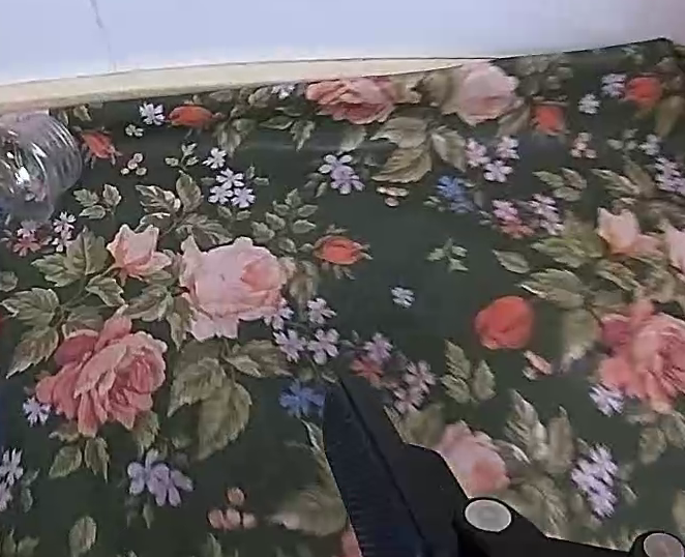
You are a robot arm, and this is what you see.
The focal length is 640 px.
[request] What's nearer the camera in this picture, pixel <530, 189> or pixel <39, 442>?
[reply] pixel <39, 442>
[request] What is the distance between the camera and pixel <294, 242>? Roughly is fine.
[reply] 31 cm
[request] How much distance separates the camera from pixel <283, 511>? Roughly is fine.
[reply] 24 cm
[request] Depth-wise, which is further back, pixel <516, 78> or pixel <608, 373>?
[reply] pixel <516, 78>
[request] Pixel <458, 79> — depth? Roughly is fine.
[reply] 32 cm
